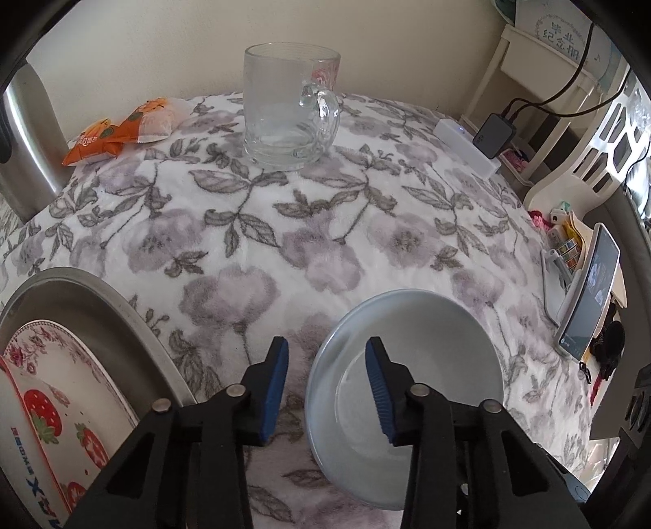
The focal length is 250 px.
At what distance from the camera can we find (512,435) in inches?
1.94

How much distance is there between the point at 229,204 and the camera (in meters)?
0.193

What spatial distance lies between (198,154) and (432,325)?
262 mm

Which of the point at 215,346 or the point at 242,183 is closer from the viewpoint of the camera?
the point at 215,346

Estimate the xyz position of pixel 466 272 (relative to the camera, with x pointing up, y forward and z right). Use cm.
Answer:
(0.7, 20.3, 13.0)

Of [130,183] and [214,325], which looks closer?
[214,325]

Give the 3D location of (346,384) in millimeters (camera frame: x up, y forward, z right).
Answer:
(-66, 148, 14)

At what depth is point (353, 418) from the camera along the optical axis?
0.459 feet

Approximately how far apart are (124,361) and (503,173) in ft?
1.763

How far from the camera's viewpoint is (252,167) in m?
0.216

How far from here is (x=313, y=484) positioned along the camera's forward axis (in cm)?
11.6

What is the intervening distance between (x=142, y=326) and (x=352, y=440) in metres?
0.134

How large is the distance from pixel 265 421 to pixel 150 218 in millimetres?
199

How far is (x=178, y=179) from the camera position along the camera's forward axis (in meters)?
0.195

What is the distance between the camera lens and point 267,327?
0.516 ft

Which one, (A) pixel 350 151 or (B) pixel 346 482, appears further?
(A) pixel 350 151

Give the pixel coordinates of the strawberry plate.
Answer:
(53, 411)

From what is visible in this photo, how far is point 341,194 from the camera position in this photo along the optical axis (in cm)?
21.8

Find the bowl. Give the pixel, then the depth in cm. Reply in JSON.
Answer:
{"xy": [427, 337], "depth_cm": 13.7}
